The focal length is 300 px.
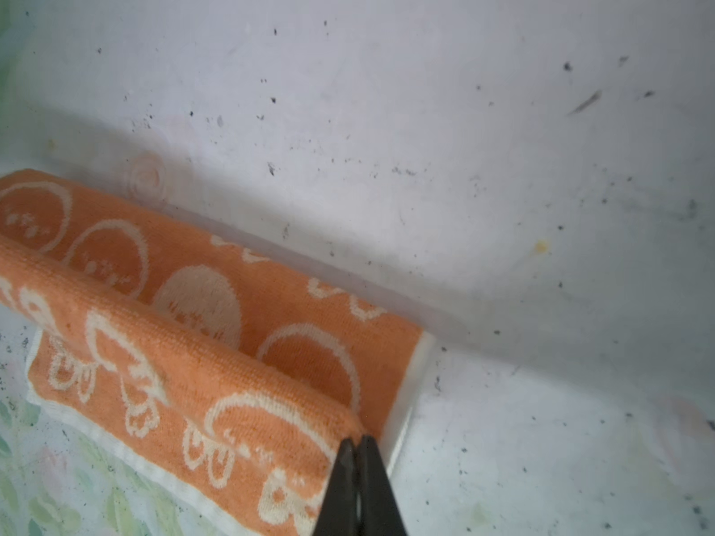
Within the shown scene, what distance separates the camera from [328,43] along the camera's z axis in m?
0.141

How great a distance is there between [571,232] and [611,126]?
0.037 m

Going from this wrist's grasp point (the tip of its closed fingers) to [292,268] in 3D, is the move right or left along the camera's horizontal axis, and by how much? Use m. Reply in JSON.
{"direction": "left", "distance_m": 0.033}

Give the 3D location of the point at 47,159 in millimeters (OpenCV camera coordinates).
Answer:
(-209, -69, 207)

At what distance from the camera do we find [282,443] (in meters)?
0.097

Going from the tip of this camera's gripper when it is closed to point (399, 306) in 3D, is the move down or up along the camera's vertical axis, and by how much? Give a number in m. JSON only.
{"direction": "up", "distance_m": 0.038}

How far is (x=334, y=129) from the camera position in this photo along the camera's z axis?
0.468 feet

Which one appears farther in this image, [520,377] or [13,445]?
[13,445]

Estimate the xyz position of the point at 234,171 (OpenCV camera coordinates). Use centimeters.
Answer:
(-6.5, -4.7, 16.1)

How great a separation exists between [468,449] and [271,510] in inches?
4.25

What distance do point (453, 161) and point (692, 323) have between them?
0.331 ft

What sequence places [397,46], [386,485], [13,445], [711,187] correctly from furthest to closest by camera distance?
[13,445], [397,46], [711,187], [386,485]

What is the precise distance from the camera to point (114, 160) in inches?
7.37

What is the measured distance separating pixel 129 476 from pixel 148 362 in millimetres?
159

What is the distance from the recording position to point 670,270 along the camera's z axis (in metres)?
0.106

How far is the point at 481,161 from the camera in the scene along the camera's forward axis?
0.124 meters

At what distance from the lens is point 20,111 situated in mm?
212

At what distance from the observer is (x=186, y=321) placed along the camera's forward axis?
0.439 feet

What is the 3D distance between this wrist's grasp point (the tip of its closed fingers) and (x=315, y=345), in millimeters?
42

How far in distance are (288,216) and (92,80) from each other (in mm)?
155

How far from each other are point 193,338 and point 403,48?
0.451 feet

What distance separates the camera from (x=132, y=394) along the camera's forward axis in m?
0.183

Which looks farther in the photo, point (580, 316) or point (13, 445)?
point (13, 445)

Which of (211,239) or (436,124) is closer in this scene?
(436,124)

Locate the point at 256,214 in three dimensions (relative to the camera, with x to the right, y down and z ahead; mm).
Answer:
(-53, -25, 158)

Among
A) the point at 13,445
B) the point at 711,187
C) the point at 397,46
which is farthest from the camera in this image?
the point at 13,445

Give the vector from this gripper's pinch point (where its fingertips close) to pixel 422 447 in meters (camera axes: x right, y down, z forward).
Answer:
(0.031, 0.024, 0.046)
